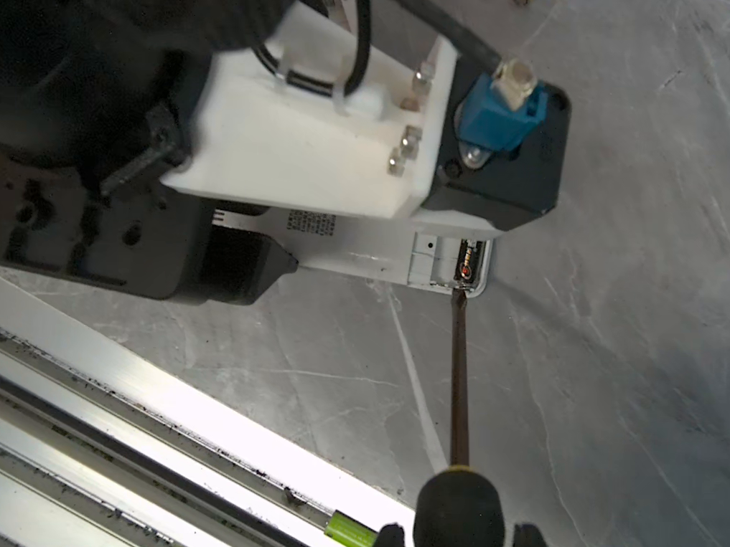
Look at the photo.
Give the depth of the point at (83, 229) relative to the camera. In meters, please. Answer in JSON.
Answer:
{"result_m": 0.137}
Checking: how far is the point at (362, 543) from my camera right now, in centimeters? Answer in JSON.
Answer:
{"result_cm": 23.2}
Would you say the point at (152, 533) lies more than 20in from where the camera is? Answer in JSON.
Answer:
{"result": false}
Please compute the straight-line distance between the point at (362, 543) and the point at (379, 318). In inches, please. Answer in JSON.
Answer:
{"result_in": 3.9}
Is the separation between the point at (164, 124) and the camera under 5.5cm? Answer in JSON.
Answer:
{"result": false}
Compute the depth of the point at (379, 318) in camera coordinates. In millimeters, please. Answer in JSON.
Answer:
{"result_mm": 233}
